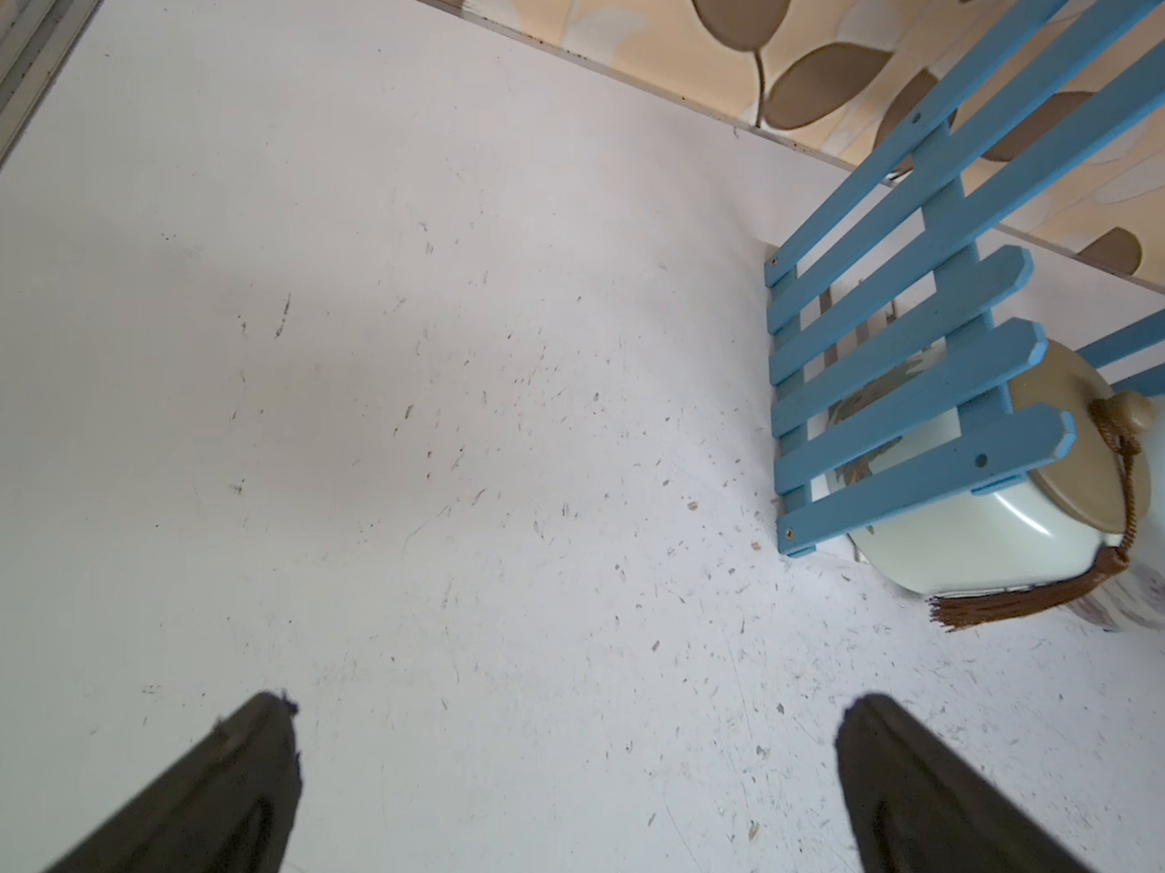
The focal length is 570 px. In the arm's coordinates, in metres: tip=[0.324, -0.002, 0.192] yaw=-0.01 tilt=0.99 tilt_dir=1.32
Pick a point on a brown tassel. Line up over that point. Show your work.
Brown tassel: at (963, 612)
Spot straight below the gripper: (428, 718)
Offset right in the picture ≈ 0.298 m
Offset up in the picture ≈ 0.051 m
Picture right, in the arm's axes = (cos(yaw), sin(yaw)) = (cos(-0.01), sin(-0.01)) = (1.000, -0.010)
Picture up, in the arm's axes = (-sin(yaw), cos(yaw)) = (0.010, 1.000)
Move = offset right × picture right + offset up × picture up = 0.298 × (1.000, -0.010) + 0.051 × (0.010, 1.000) = (0.299, 0.048) m
New position = tip + move = (0.324, -0.002) + (0.299, 0.048) = (0.623, 0.046) m
Distance to move = √(0.299² + 0.048²) = 0.303 m
Lined up to begin with (within 0.02 m)? 0.303 ≥ 0.02, so no
